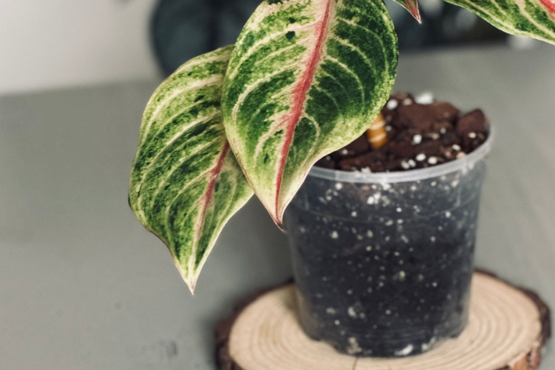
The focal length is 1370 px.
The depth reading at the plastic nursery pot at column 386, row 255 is 0.742m.
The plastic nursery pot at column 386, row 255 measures 0.117m across.
